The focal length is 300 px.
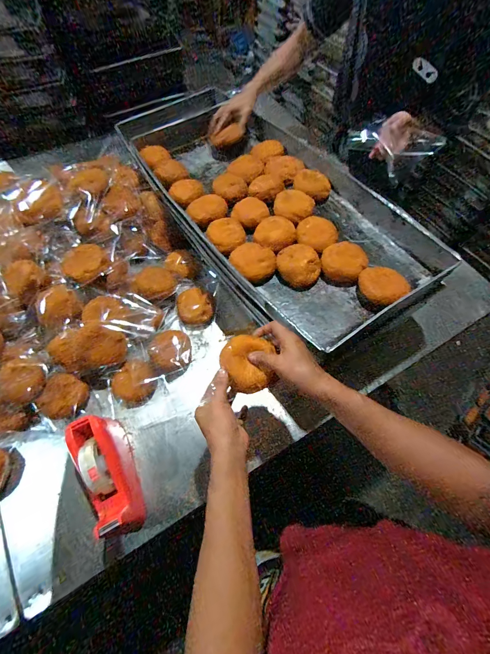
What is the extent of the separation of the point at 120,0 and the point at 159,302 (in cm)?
110.6

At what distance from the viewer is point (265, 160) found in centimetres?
79.7

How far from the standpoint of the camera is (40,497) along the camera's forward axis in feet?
1.864

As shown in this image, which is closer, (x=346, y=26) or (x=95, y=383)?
(x=95, y=383)

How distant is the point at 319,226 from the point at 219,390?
1.447ft

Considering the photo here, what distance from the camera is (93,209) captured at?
2.340ft

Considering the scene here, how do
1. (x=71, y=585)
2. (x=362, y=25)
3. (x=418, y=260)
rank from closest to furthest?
(x=71, y=585), (x=418, y=260), (x=362, y=25)

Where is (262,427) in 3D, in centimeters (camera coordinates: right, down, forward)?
(3.6, 21.3, 62.7)

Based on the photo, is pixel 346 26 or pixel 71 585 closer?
pixel 71 585

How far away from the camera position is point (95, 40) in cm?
104.1

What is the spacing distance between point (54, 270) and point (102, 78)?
0.937 m

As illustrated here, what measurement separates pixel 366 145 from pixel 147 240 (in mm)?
578

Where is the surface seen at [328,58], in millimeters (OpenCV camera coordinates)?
(243, -779, 859)

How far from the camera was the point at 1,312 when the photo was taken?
0.628m

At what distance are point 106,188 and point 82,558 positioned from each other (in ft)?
2.560

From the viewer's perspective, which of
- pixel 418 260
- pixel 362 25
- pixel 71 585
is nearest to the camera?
pixel 71 585

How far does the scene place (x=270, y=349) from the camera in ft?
1.620

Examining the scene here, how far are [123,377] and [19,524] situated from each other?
0.314 meters

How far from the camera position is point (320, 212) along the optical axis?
0.718 m

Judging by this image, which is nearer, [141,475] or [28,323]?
[141,475]

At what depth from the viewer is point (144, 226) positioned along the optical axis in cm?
76.8

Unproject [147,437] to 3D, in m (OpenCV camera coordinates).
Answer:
(-0.201, 0.228, 0.609)

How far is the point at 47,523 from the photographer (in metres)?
0.553
